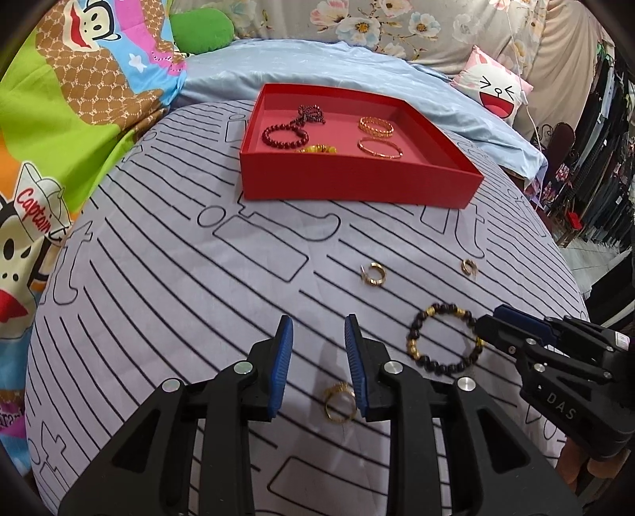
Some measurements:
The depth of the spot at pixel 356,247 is 0.192 m.
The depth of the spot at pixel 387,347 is 0.147 m.
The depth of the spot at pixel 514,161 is 0.518 m.
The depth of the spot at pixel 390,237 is 0.203 m.
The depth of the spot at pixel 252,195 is 0.202 m.
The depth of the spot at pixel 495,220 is 0.249 m.
